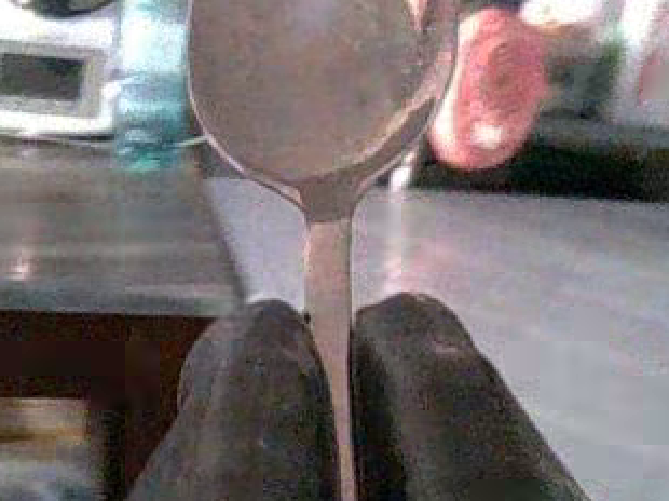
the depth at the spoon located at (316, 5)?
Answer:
12.4 cm.
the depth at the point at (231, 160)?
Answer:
12.7 cm.
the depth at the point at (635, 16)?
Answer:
95.3 cm.
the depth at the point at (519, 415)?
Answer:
7.7 cm.
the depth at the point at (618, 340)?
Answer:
57.6 cm.
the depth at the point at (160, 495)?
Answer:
6.6 cm.
